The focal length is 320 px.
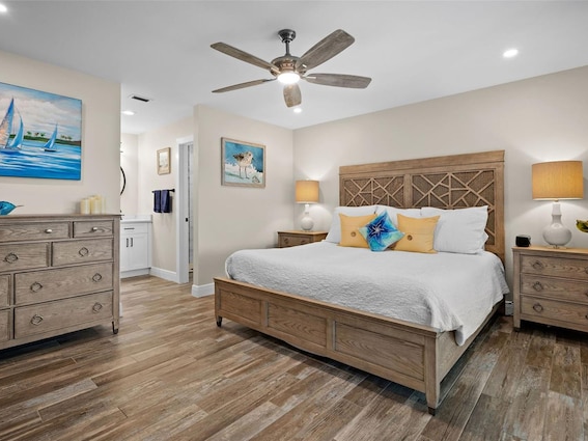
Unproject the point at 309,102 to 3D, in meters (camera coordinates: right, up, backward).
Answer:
(0.21, 1.56, -4.20)

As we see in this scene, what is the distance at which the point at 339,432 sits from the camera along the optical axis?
169 cm

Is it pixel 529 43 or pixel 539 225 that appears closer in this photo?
pixel 529 43

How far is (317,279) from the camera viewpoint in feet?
8.04

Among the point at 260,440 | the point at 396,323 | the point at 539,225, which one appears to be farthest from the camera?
the point at 539,225

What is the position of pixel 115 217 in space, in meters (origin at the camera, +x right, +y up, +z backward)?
(-1.70, 0.03, -3.01)

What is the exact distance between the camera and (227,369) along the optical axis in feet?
7.66

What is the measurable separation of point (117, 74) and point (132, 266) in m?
3.23

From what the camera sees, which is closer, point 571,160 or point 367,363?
point 367,363

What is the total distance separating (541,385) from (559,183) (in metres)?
1.84

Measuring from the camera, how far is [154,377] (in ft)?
7.33

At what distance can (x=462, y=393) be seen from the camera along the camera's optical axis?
2031mm

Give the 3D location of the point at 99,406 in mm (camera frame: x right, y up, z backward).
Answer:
(-1165, -1109, -1892)

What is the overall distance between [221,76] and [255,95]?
0.66 meters

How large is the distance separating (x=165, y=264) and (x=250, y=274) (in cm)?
302

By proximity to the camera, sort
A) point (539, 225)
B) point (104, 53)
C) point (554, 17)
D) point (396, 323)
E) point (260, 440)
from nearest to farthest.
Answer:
1. point (260, 440)
2. point (396, 323)
3. point (554, 17)
4. point (104, 53)
5. point (539, 225)

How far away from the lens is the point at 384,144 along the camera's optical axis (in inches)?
179

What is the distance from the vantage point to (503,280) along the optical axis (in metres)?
3.32

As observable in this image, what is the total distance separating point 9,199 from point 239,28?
2530mm

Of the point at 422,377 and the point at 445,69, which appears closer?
the point at 422,377

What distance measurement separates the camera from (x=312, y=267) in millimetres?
2567

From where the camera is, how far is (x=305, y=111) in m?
4.61

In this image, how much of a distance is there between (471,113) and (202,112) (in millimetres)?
3395
